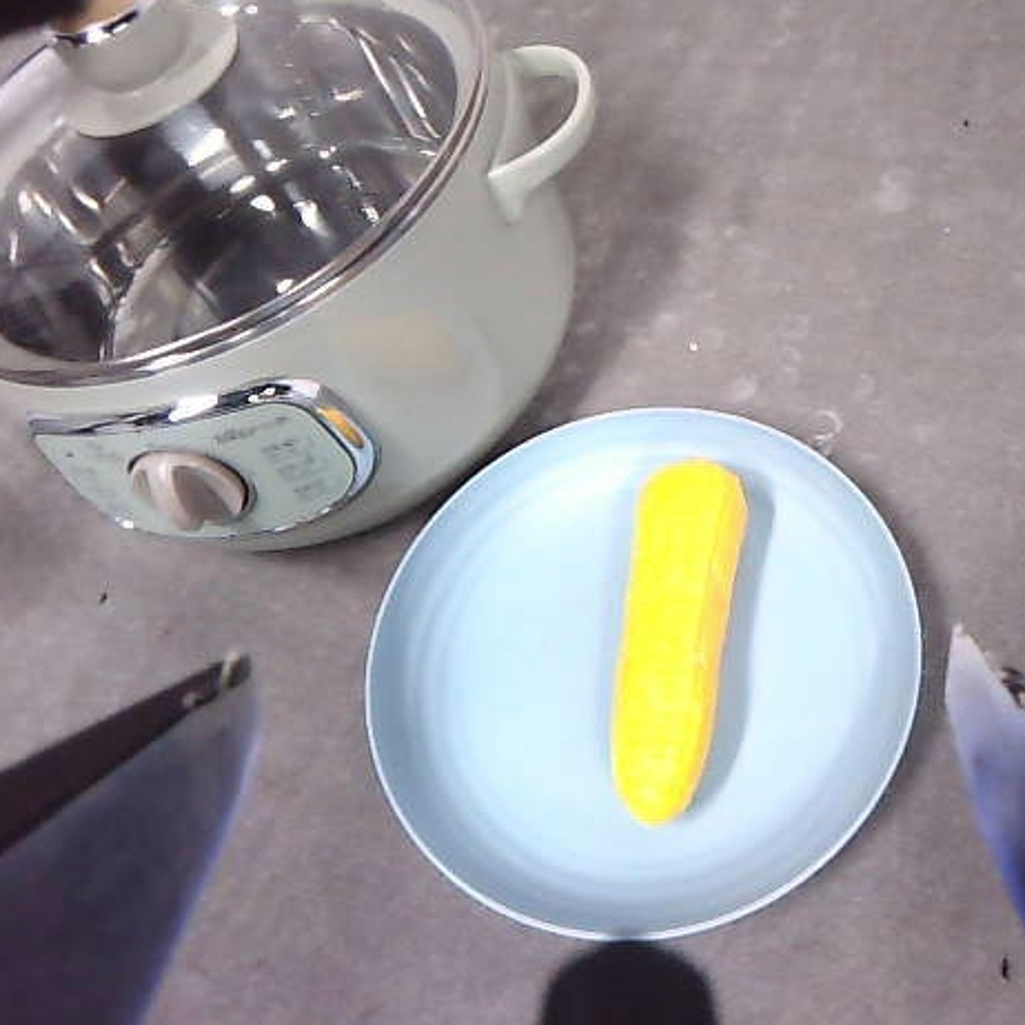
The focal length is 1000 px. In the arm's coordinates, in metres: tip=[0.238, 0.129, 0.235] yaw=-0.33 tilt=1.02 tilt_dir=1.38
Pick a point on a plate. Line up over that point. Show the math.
Plate: pixel (486, 671)
Where the gripper would land: (751, 990)
Offset right in the image ≈ -0.093 m
Offset up in the image ≈ 0.111 m
Image right, in the arm's axes = (cos(yaw), sin(yaw)) = (cos(-0.33), sin(-0.33)) = (0.946, -0.324)
Image up, in the arm's axes = (-sin(yaw), cos(yaw)) = (0.324, 0.946)
Move = offset right × image right + offset up × image up = -0.093 × (0.946, -0.324) + 0.111 × (0.324, 0.946) = (-0.052, 0.135) m
Goal = tip + move = (0.238, 0.129) + (-0.052, 0.135) = (0.186, 0.264) m
Distance to move = √((-0.052)² + 0.135²) = 0.145 m
Lined up to begin with (within 0.02 m)? 0.145 ≥ 0.02, so no
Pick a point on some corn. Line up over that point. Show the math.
Corn: pixel (677, 637)
Where the gripper would land: (751, 990)
Offset right in the image ≈ -0.015 m
Offset up in the image ≈ 0.103 m
Image right, in the arm's axes = (cos(yaw), sin(yaw)) = (cos(-0.33), sin(-0.33)) = (0.946, -0.324)
Image up, in the arm's axes = (-sin(yaw), cos(yaw)) = (0.324, 0.946)
Move = offset right × image right + offset up × image up = -0.015 × (0.946, -0.324) + 0.103 × (0.324, 0.946) = (0.019, 0.102) m
Goal = tip + move = (0.238, 0.129) + (0.019, 0.102) = (0.257, 0.231) m
Distance to move = √(0.019² + 0.102²) = 0.104 m
Lined up to begin with (within 0.02 m)? 0.104 ≥ 0.02, so no
